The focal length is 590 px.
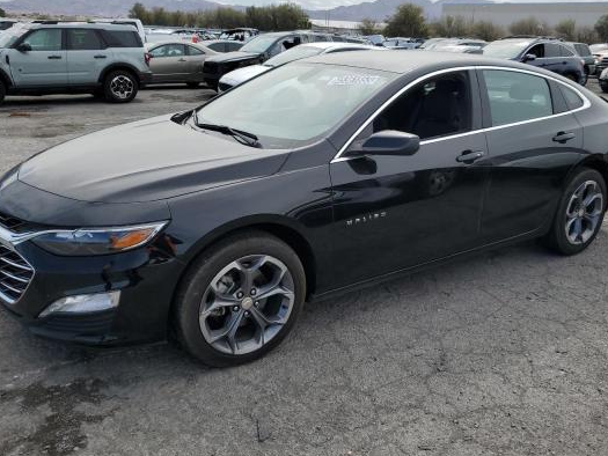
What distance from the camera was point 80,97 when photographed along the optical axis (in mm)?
14945

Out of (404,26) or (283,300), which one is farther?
(404,26)

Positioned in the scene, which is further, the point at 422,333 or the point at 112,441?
the point at 422,333

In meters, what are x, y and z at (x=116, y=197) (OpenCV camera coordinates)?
(-0.89, -0.15, 2.86)

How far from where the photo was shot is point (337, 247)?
3.34 m

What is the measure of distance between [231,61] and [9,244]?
44.2 feet

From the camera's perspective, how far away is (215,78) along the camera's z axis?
15.8 meters

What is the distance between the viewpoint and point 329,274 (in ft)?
11.1

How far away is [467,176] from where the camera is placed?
12.4ft

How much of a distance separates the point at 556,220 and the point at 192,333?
3.00m

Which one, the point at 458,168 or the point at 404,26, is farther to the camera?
the point at 404,26

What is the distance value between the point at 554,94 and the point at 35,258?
3.79m

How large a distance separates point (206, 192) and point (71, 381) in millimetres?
1167

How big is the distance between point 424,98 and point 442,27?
69.3 meters

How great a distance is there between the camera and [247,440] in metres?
2.65

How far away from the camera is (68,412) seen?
2.81 metres

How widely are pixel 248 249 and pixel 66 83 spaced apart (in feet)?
38.0

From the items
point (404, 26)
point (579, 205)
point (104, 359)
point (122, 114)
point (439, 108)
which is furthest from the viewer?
point (404, 26)

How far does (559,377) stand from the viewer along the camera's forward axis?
10.3 ft

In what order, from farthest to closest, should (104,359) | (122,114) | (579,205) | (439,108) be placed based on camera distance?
(122,114), (579,205), (439,108), (104,359)

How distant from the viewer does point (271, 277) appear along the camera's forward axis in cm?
321

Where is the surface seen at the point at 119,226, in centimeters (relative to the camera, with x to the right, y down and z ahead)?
(-84, -1, 277)

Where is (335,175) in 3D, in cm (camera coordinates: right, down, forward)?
(17, -29, 327)
